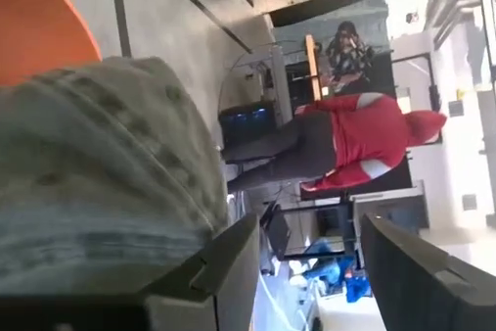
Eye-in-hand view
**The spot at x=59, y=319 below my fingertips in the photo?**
yes

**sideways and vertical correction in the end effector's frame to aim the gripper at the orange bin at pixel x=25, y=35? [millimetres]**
156 to the left, 68 up

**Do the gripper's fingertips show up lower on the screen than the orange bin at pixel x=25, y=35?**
yes

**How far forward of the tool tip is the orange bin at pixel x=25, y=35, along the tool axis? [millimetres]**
105

